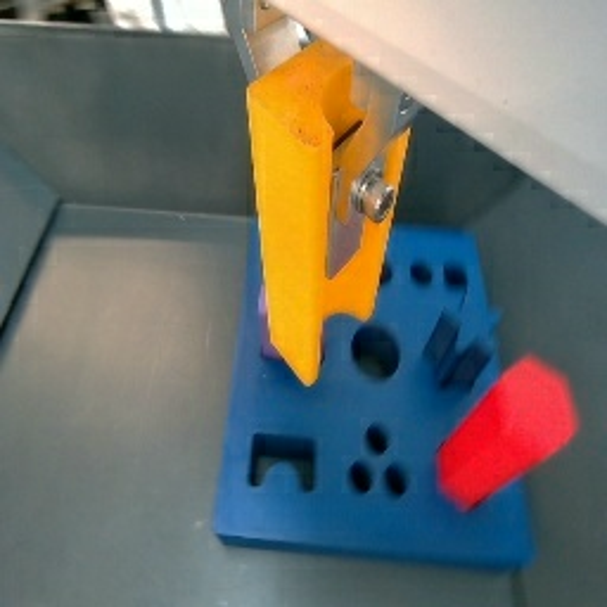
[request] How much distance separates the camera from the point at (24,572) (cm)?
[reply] That's 29.4 cm.
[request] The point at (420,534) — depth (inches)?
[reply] Estimated at 10.4 in.
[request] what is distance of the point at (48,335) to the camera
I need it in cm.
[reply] Around 38.1 cm.
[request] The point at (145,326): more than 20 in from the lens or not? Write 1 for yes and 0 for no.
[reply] 0
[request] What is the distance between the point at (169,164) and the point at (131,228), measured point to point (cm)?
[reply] 7.7 cm or so.
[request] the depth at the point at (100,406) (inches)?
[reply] 13.8 in or so.
